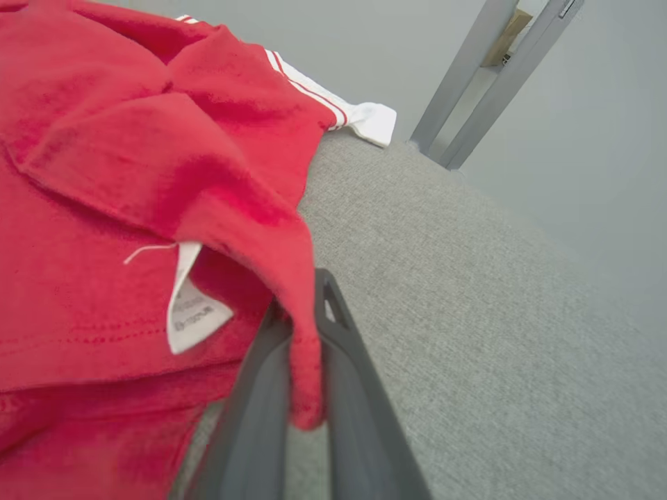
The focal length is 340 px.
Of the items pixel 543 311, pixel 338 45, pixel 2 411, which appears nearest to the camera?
pixel 2 411

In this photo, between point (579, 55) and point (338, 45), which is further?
point (338, 45)

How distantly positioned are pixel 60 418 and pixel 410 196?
0.705 ft

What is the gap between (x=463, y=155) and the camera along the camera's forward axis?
57.1cm

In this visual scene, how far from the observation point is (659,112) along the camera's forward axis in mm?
431

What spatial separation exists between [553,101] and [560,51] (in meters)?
0.06

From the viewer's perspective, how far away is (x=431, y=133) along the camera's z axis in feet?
1.90

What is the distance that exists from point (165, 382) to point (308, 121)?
183mm

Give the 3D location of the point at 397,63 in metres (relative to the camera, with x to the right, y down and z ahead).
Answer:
(0.099, -0.291, 0.540)

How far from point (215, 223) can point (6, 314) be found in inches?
2.72

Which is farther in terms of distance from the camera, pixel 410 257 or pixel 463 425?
pixel 410 257

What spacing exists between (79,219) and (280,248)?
0.265 ft

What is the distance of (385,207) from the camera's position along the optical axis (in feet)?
0.71

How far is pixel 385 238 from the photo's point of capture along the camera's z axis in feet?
0.64

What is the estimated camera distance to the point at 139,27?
0.19 meters

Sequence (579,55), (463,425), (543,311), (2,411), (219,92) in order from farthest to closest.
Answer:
(579,55), (543,311), (219,92), (463,425), (2,411)

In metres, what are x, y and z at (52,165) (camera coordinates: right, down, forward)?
(-0.101, -0.031, 0.111)

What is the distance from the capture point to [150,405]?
9.8cm

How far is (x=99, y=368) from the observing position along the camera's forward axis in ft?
0.30

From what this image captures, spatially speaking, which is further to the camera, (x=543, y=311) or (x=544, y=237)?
(x=544, y=237)

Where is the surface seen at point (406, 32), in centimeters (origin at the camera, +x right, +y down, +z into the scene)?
(10.7, -32.1, 51.1)

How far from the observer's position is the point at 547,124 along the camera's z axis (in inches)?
19.47

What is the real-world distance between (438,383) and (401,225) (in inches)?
3.67
